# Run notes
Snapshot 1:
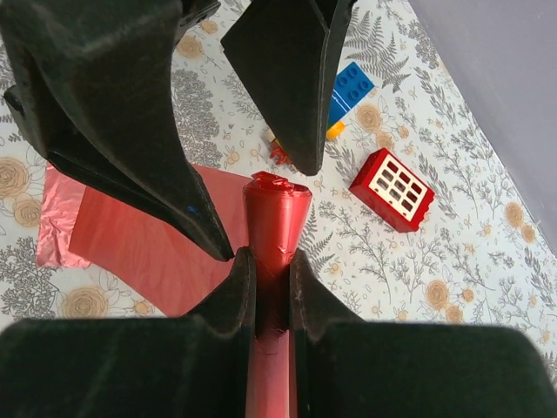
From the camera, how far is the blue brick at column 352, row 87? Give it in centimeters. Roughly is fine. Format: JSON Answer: {"answer_cm": 32}
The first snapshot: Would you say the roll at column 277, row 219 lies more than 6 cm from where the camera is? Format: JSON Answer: {"answer": true}
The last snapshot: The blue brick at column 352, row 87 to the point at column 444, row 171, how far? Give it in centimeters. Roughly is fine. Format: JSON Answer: {"answer_cm": 26}
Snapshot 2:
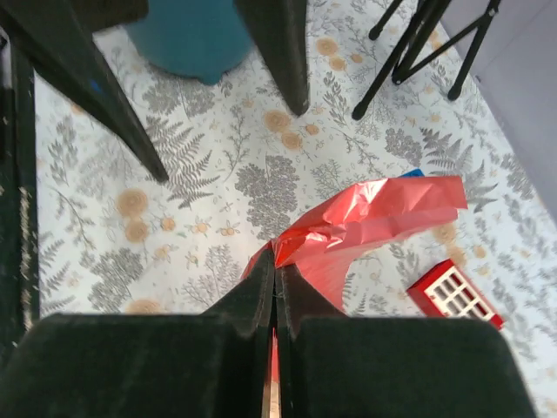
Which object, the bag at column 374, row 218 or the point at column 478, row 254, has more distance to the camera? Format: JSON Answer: {"answer": "point at column 478, row 254"}
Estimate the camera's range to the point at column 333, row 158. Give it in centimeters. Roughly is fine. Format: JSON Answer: {"answer_cm": 50}
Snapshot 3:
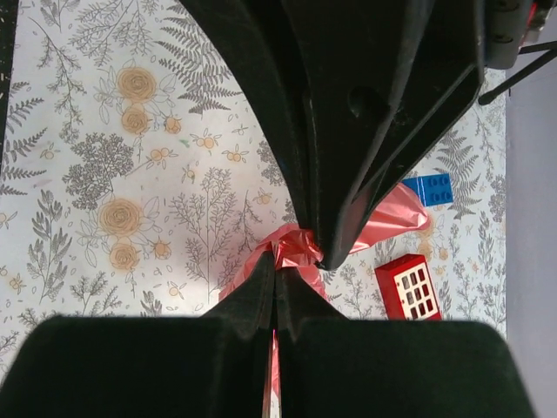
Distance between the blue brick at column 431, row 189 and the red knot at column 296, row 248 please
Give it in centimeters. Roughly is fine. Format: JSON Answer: {"answer_cm": 28}
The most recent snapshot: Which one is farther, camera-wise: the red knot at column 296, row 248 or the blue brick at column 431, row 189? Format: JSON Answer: {"answer": "blue brick"}
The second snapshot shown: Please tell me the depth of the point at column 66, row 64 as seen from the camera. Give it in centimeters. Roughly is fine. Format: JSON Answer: {"answer_cm": 12}
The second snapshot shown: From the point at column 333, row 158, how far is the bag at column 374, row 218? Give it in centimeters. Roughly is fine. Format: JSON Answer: {"answer_cm": 40}
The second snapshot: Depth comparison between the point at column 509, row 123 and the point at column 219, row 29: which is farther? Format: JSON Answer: {"answer": "point at column 509, row 123"}
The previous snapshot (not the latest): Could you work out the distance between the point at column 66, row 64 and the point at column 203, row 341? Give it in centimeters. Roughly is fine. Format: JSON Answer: {"answer_cm": 12}
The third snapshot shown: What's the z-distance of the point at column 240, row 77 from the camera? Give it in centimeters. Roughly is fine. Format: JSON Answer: {"answer_cm": 8}
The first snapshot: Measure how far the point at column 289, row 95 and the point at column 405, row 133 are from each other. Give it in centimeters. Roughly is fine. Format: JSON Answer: {"answer_cm": 39}
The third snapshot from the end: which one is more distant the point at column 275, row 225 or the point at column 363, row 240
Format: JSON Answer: {"answer": "point at column 363, row 240"}
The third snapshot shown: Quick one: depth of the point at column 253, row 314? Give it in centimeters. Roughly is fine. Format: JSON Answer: {"answer_cm": 8}
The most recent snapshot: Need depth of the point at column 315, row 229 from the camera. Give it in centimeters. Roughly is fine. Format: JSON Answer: {"answer_cm": 11}
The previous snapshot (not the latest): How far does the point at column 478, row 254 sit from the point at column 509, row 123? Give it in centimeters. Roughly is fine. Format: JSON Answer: {"answer_cm": 25}
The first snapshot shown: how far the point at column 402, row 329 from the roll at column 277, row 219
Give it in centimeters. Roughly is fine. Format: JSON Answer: {"answer_cm": 9}
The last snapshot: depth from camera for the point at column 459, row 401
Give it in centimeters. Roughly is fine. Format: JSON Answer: {"answer_cm": 3}
